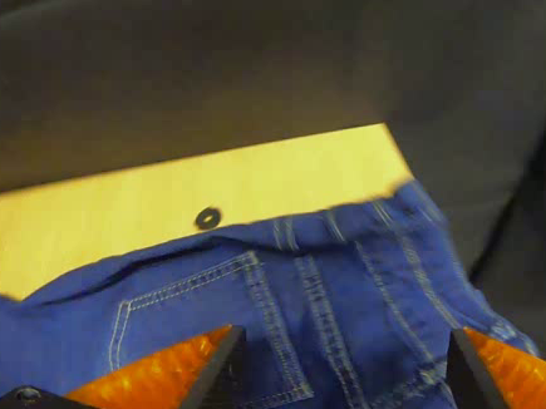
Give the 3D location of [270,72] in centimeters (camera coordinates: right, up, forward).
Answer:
(-0.5, 12.0, 30.9)

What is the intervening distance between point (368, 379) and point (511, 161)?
40.5 cm

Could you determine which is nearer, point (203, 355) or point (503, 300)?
point (203, 355)

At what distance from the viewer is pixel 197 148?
382 mm

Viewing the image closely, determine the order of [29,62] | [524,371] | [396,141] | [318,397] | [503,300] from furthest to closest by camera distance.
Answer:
[503,300], [396,141], [29,62], [318,397], [524,371]

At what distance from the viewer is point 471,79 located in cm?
34.1

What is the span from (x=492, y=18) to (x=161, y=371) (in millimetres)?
370

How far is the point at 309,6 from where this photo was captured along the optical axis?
25.9cm

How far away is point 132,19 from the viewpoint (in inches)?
9.73

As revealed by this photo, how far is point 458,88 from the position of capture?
1.144 feet

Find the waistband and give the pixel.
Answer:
(418, 198)

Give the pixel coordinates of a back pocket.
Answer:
(191, 318)

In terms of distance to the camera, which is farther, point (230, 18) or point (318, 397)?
point (230, 18)

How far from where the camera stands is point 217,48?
0.28 meters

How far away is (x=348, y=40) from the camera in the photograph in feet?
0.95

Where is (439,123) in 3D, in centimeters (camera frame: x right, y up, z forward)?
(17.5, 9.6, 39.0)

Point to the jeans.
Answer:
(343, 297)

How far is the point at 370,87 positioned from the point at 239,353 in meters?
0.28

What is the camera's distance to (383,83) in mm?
334

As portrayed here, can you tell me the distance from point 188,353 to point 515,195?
51.7cm
